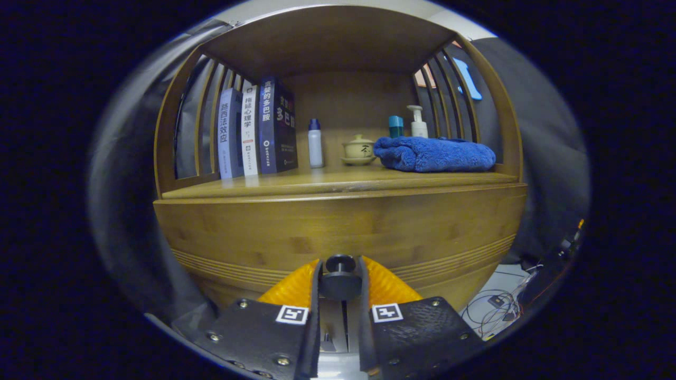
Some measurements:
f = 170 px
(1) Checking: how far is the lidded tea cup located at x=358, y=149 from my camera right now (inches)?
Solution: ~15.6 inches
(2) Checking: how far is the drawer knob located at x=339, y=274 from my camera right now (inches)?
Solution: ~4.7 inches
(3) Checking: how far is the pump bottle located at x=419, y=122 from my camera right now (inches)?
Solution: ~16.0 inches
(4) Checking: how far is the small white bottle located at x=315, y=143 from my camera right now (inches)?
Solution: ~16.0 inches
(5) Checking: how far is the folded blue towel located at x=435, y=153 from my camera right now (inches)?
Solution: ~7.9 inches
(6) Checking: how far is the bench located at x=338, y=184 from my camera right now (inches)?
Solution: ~6.2 inches
